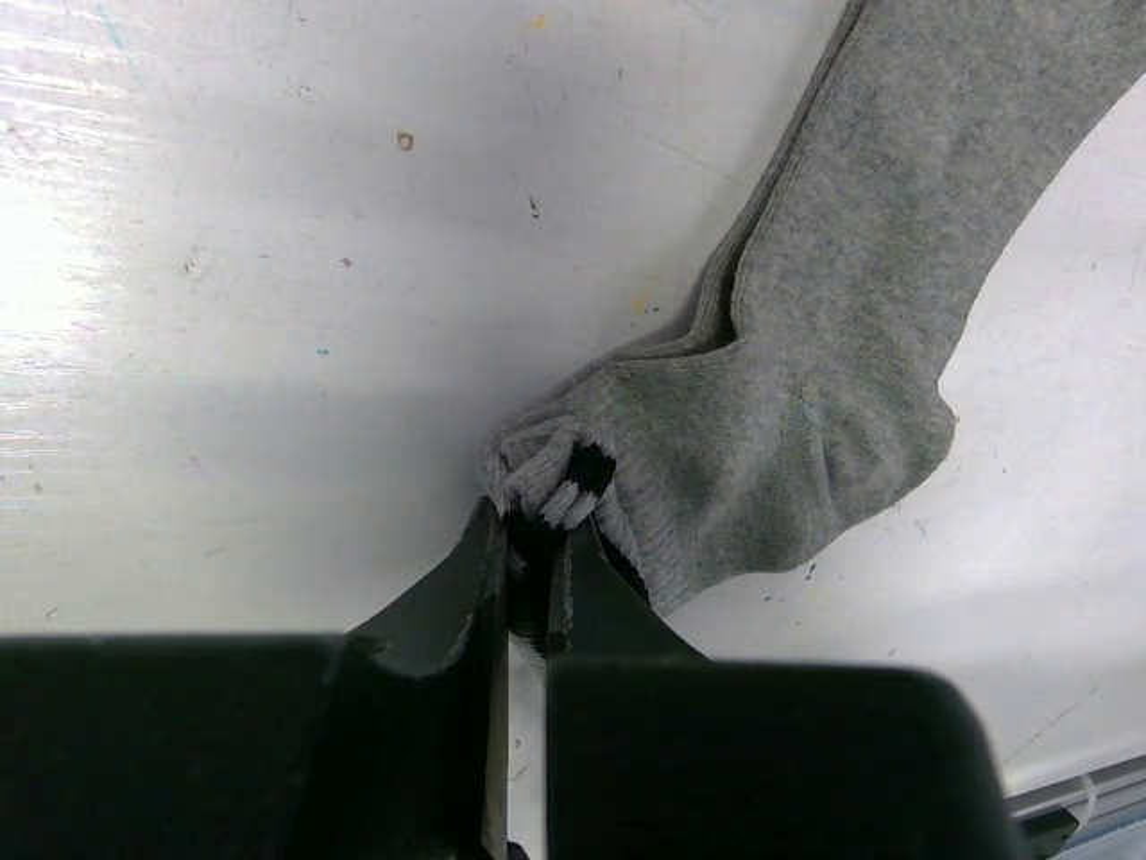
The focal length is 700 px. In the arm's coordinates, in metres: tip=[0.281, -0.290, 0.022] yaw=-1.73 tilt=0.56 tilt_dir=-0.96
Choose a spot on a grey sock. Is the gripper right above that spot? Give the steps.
Grey sock: pixel (758, 434)
Spot straight below the gripper: (521, 487)
Error right in the picture ≈ 0.054 m
Error up in the picture ≈ 0.008 m
Picture right, in the arm's axes = (cos(yaw), sin(yaw)) = (cos(-1.73), sin(-1.73)) = (-0.159, -0.987)
Picture up, in the arm's axes = (-sin(yaw), cos(yaw)) = (0.987, -0.159)
Move = error right × picture right + error up × picture up = 0.054 × (-0.159, -0.987) + 0.008 × (0.987, -0.159) = (-0.001, -0.055) m
Target = tip + move = (0.281, -0.290) + (-0.001, -0.055) = (0.280, -0.345) m
Length of the move = √((-0.001)² + (-0.055)²) = 0.055 m
Lined up (within 0.02 m)? 0.055 ≥ 0.02, so no
